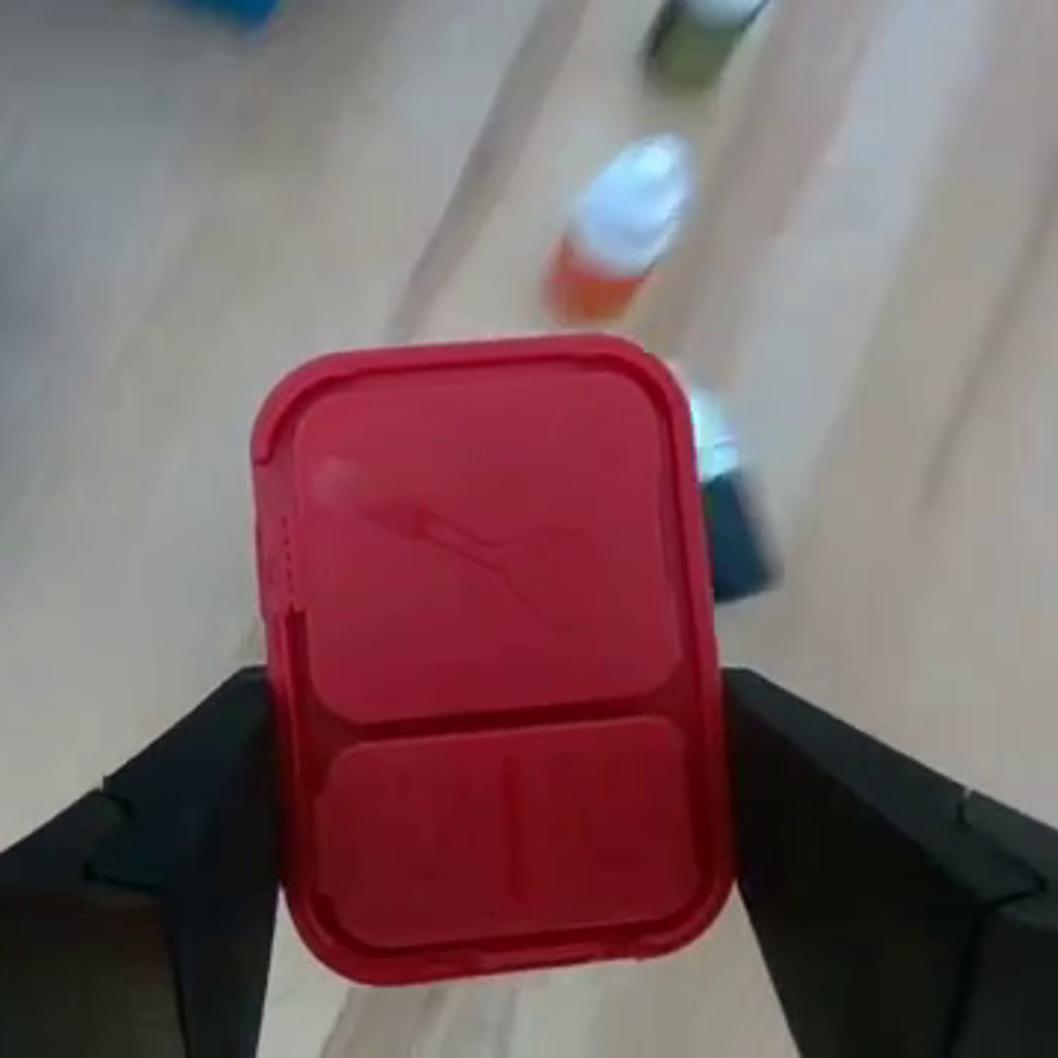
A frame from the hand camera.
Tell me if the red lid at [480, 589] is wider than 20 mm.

Yes

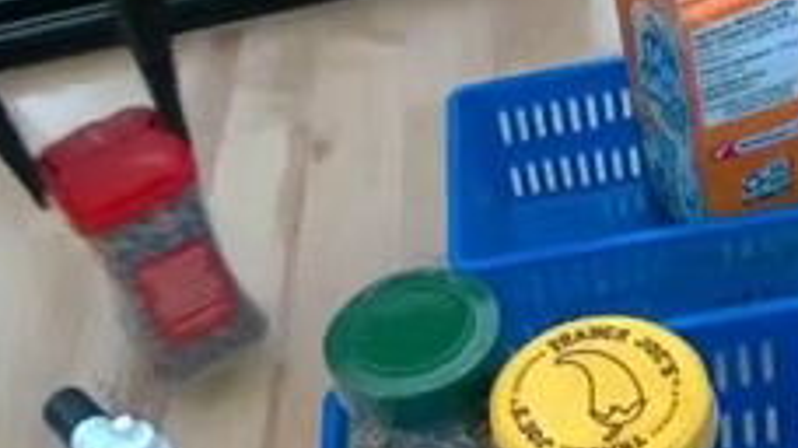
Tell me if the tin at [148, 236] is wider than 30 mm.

Yes

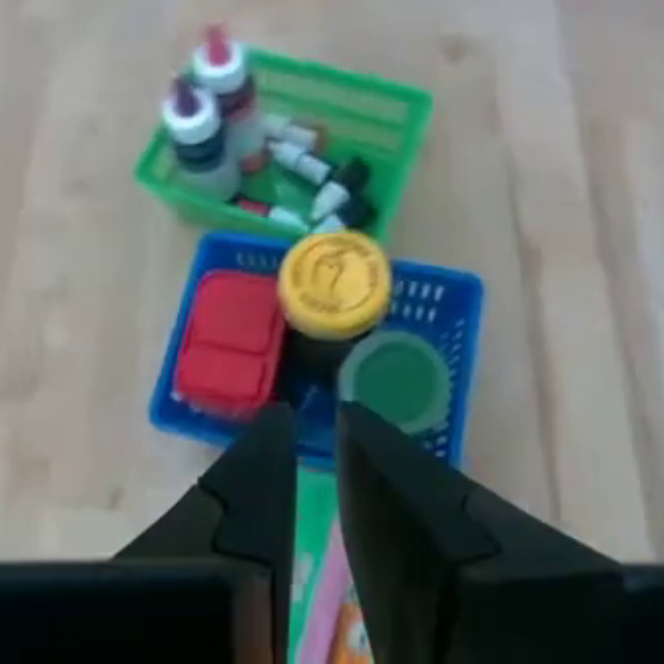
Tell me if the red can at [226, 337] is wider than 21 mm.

Yes

